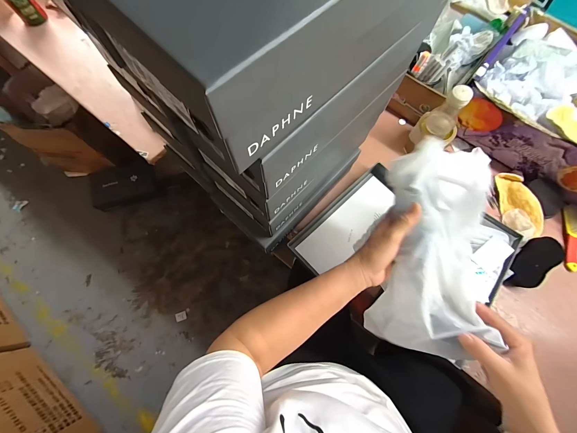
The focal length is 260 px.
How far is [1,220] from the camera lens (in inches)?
50.83

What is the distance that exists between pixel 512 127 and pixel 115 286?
4.968ft

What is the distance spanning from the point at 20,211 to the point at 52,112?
597mm

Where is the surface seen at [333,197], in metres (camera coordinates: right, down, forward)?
(0.110, -0.047, 0.638)

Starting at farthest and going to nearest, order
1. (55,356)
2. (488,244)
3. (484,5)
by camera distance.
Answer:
(55,356), (484,5), (488,244)

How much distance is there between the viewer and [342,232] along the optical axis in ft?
2.041

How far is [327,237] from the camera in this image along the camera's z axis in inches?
24.84

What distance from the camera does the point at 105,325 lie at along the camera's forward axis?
3.735 feet

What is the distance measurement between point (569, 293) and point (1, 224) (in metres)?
2.146

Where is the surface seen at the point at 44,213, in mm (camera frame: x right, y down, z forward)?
(-1196, -13, 1288)

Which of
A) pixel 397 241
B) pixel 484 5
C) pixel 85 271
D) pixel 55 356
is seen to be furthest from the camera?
pixel 85 271

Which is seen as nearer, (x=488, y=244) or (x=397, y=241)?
(x=397, y=241)

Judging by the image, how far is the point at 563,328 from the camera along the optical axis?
0.568 metres

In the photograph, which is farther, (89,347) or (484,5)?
(89,347)

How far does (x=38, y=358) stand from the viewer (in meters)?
1.060

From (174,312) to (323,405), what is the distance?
1082 mm

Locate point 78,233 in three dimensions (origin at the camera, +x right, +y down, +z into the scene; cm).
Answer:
(-100.9, 8.2, 126.0)

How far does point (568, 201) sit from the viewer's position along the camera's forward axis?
647mm

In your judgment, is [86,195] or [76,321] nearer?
[76,321]

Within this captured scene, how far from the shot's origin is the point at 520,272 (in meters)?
0.561

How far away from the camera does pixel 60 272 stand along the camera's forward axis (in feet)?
3.978

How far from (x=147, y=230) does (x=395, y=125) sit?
1.203 m

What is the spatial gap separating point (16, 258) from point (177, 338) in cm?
86.7
